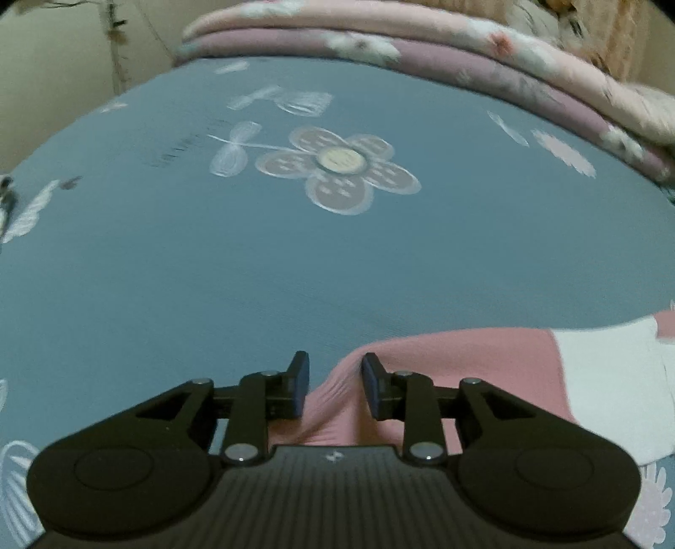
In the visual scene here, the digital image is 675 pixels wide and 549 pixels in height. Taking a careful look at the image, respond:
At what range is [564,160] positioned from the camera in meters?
0.430

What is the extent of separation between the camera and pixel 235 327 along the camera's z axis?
21.0 cm

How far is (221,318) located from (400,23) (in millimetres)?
843

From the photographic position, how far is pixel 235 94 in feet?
1.605

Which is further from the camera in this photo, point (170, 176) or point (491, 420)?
point (170, 176)

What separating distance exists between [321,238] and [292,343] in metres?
0.100

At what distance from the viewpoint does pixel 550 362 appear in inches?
7.36

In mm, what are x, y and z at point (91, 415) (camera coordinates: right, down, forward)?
(-170, 91, 157)

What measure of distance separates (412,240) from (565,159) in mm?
442

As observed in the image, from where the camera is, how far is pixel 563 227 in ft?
1.005

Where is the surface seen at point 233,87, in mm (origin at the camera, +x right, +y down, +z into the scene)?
(-201, -392, 515)

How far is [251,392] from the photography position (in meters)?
0.090

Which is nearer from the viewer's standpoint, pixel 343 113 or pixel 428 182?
pixel 428 182

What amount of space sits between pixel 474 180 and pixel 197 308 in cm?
33.0

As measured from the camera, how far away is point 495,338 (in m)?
0.188

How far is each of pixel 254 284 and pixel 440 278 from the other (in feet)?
0.483

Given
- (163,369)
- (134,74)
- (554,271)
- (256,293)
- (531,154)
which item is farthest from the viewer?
(134,74)

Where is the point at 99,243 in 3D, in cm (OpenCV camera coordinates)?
(-23.9, -4.2, 25.3)

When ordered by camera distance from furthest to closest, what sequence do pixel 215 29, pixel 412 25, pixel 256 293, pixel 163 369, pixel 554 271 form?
pixel 215 29 > pixel 412 25 > pixel 554 271 > pixel 256 293 > pixel 163 369

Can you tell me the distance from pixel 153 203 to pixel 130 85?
1.340m

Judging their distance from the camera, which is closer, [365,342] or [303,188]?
[365,342]

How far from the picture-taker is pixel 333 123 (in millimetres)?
407

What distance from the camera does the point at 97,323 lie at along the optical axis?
0.201 m
